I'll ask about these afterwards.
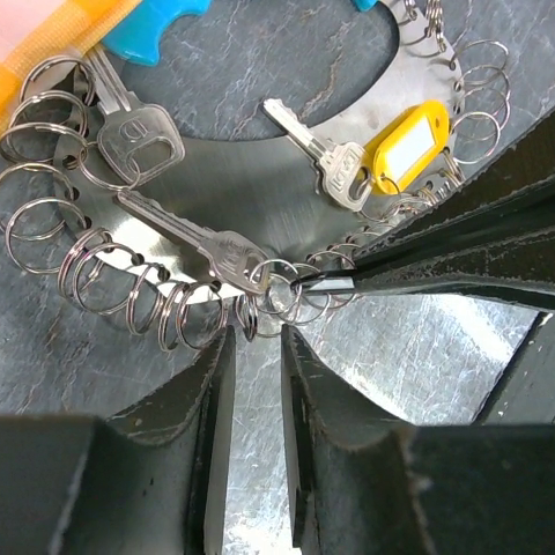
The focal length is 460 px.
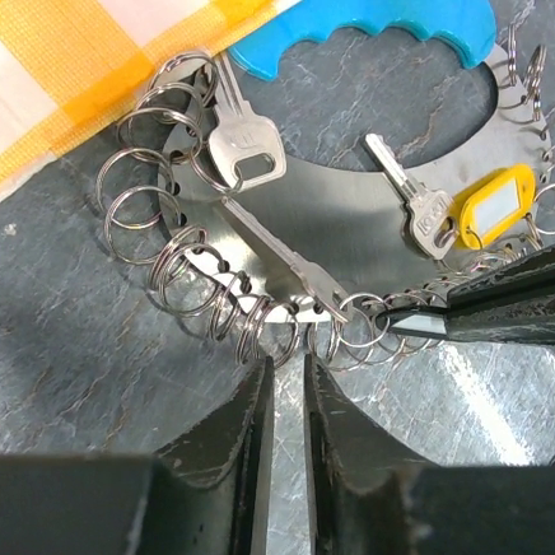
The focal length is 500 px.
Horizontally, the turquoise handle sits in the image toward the right.
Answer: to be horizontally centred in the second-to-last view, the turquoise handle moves right.
